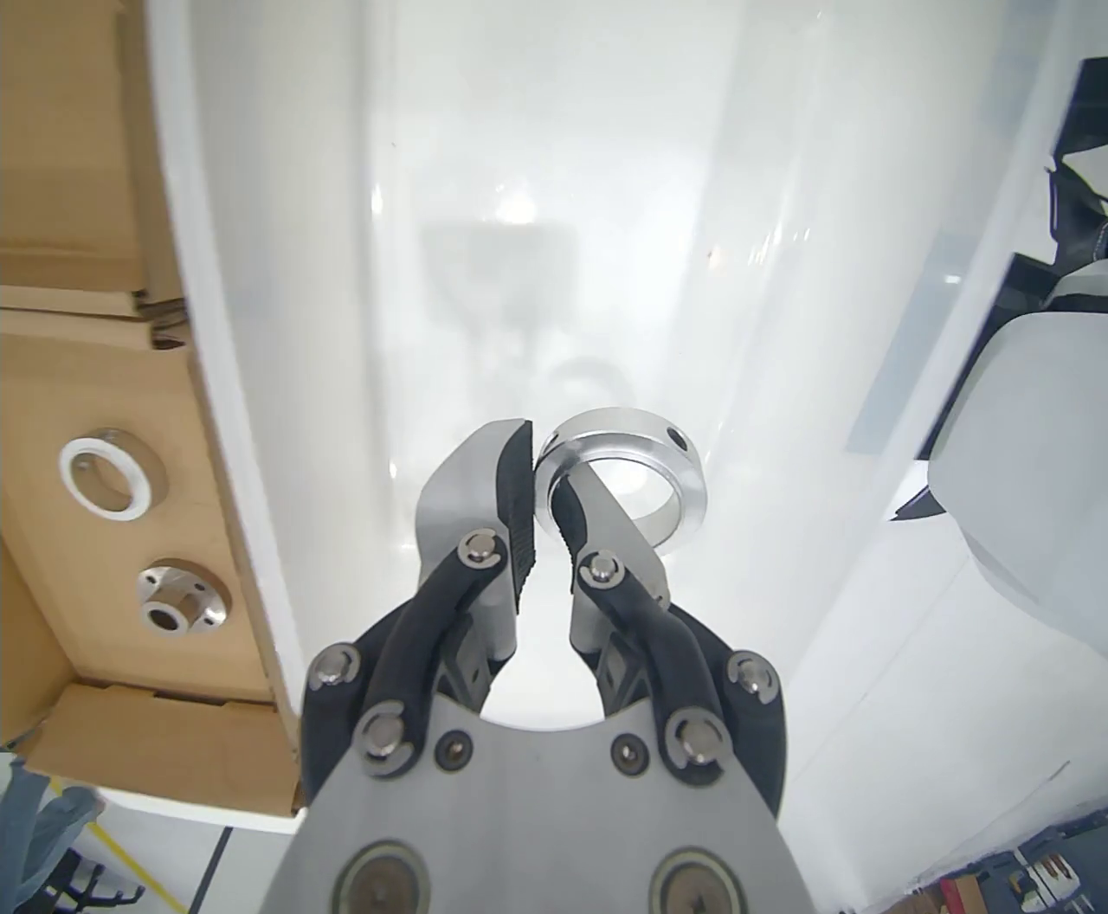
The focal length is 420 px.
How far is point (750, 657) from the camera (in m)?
0.07
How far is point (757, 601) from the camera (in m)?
0.27
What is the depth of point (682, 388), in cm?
20.4
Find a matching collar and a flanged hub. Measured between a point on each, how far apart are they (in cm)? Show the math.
Matching collar: at (106, 470), depth ~ 21.2 cm
Flanged hub: at (176, 602), depth ~ 23.2 cm
Difference in the image plane ~ 8.1 cm
Depth difference = 23.2 - 21.2 = 2.0 cm
Distance = sqrt(difference in the image plane**2 + depth difference**2) = sqrt(8.1**2 + 2.0**2) = 8.3 cm
